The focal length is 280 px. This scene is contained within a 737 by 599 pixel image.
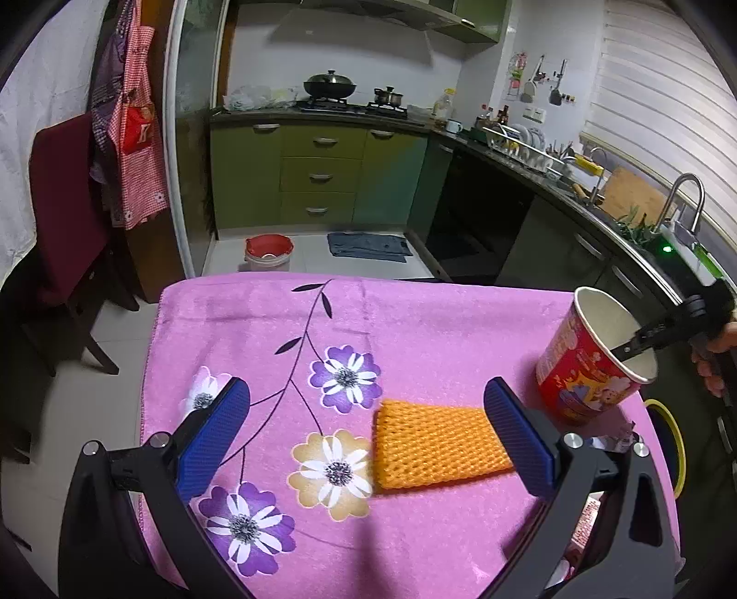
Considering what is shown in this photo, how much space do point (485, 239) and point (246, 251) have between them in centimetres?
111.9

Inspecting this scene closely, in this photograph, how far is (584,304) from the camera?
25.1 cm

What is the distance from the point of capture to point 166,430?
0.17 m

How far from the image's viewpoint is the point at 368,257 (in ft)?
5.53

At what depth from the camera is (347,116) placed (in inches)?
51.17

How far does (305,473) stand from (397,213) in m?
1.82

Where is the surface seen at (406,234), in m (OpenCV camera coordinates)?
(0.281, -0.474, 1.950)

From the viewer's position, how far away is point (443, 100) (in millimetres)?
1754

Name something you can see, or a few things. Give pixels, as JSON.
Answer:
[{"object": "orange mesh sleeve", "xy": [438, 444]}]

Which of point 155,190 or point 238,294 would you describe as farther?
point 155,190

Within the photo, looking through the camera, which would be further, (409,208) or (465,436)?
(409,208)

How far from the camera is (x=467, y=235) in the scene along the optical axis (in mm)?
1337

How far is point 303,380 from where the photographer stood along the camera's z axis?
0.779 ft

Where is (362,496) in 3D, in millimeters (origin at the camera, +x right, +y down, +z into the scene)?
(-3, 142, 172)

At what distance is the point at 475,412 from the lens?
218 millimetres

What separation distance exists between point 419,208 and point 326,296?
1601mm

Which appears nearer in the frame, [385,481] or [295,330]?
[385,481]

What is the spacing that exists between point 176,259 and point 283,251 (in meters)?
0.53
